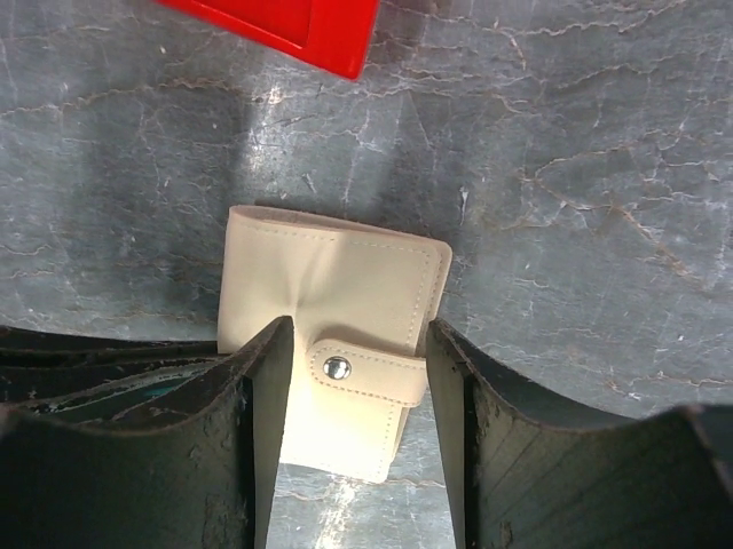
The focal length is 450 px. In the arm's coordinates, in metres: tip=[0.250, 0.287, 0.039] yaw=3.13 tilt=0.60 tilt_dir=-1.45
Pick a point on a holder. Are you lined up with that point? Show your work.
Holder: pixel (345, 287)
Spot straight below the gripper: (360, 318)
Offset right in the picture ≈ -0.005 m
Offset up in the picture ≈ 0.011 m
Picture right, in the arm's axes = (cos(yaw), sin(yaw)) = (cos(3.13), sin(3.13)) = (-1.000, 0.012)
Picture up, in the arm's axes = (-sin(yaw), cos(yaw)) = (-0.012, -1.000)
Move = offset right × picture right + offset up × picture up = -0.005 × (-1.000, 0.012) + 0.011 × (-0.012, -1.000) = (0.005, -0.011) m
Target = tip + move = (0.250, 0.287) + (0.005, -0.011) = (0.255, 0.276) m
Length of the move = √(0.005² + (-0.011)²) = 0.012 m
Lined up (within 0.02 m)? 0.012 < 0.02, so yes
